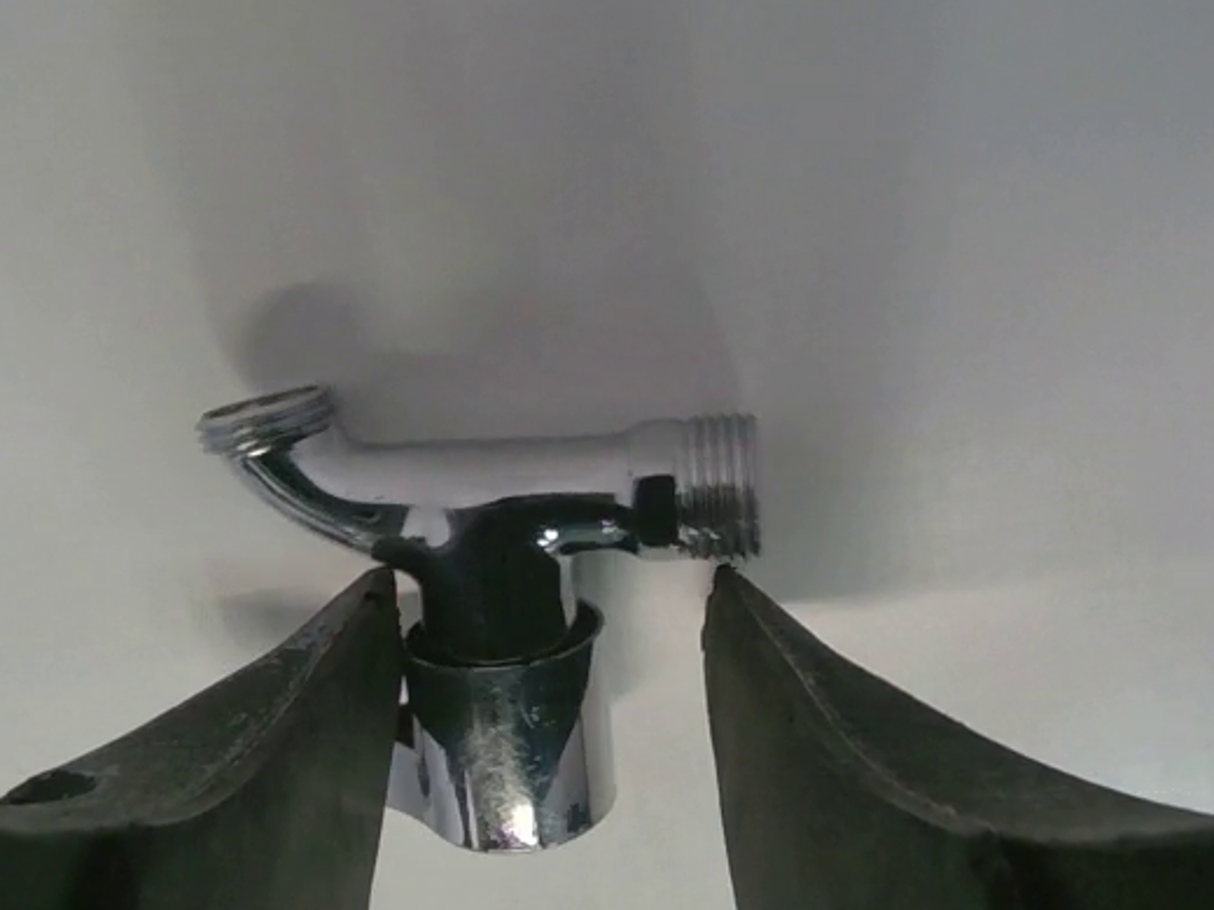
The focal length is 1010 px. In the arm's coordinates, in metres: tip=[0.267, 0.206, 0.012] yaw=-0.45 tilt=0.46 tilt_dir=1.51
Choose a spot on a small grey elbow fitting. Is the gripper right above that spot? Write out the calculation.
Small grey elbow fitting: at (472, 512)
Where the gripper would land: (555, 590)
Gap right in the image ≈ -0.009 m
Gap up in the image ≈ 0.017 m
Image right, in the arm's axes = (cos(yaw), sin(yaw)) = (cos(-0.45), sin(-0.45)) = (0.900, -0.435)
Image up, in the arm's axes = (-sin(yaw), cos(yaw)) = (0.435, 0.900)
Move = gap right × image right + gap up × image up = -0.009 × (0.900, -0.435) + 0.017 × (0.435, 0.900) = (-0.001, 0.019) m
New position = tip + move = (0.267, 0.206) + (-0.001, 0.019) = (0.266, 0.225) m
Distance to move = √((-0.001)² + 0.019²) = 0.019 m
Lined up (within 0.02 m)? 0.019 < 0.02, so yes
